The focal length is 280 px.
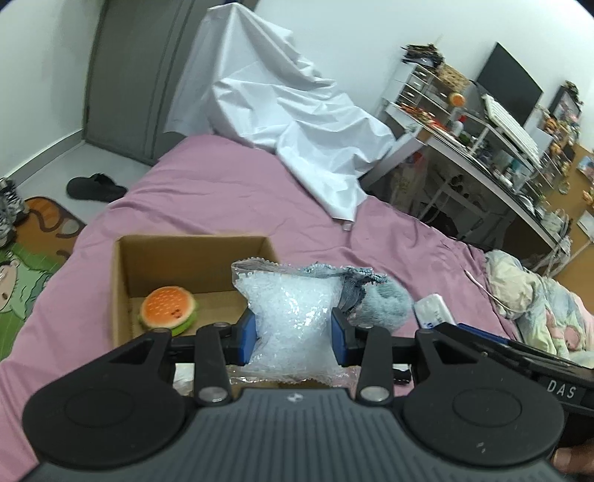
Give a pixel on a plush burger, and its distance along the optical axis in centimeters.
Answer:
(169, 312), 24.2 centimeters

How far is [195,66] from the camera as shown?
593mm

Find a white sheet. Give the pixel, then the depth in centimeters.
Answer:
(293,122), 68.6 centimeters

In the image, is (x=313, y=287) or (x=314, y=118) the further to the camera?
(x=314, y=118)

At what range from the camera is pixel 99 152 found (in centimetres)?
111.1

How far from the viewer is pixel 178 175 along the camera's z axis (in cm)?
44.9

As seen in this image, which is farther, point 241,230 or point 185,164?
point 185,164

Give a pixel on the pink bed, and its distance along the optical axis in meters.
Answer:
[230,193], 0.468 meters

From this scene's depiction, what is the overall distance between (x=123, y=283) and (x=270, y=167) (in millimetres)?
425

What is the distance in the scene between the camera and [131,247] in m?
0.223

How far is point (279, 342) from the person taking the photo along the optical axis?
129mm

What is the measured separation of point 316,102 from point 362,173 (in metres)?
0.262

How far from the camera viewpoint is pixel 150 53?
86.2 centimetres

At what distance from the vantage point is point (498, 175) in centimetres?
83.9

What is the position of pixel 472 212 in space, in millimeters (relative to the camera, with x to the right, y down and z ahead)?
(812, -162, 1063)

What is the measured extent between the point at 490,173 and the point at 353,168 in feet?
1.622

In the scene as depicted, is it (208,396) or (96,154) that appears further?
(96,154)

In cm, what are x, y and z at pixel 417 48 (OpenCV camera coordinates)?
(44.8, -72.8, 74.0)

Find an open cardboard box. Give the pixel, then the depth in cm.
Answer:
[156,256], 24.3 cm

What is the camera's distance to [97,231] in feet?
1.005

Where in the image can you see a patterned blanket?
(535, 297)
